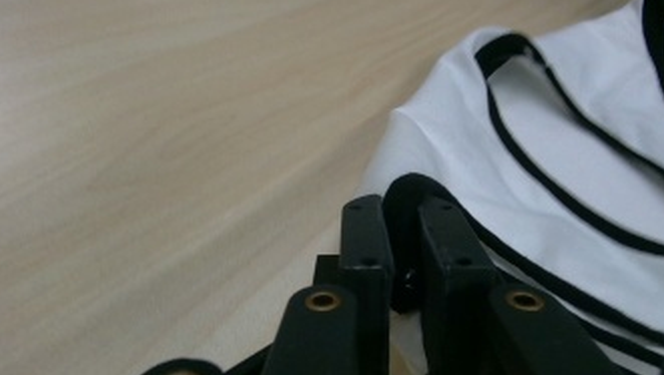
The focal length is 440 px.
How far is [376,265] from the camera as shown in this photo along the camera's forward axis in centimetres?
7.8

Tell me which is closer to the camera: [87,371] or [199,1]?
[87,371]

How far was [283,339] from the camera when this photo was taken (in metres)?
0.063

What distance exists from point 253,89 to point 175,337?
0.129m

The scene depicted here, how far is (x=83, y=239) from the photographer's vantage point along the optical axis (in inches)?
6.19

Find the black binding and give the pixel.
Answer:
(402, 251)

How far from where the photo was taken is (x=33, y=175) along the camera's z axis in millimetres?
170

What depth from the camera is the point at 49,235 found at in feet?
0.512

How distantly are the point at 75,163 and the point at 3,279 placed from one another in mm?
51

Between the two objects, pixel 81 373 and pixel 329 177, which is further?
pixel 329 177

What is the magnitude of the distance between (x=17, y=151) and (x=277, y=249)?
0.351ft

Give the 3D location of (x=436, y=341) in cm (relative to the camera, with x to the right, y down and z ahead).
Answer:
(2.0, 3.0, 8.2)

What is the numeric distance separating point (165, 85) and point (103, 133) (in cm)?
4.0

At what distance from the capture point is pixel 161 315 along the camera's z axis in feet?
0.478

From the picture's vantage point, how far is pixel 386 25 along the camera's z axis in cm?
29.3

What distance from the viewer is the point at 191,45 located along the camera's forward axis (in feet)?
0.778

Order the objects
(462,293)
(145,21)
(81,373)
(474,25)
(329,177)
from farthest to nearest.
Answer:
(474,25), (145,21), (329,177), (81,373), (462,293)

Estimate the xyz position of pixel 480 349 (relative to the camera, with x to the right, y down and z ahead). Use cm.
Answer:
(2.7, 3.0, 7.7)
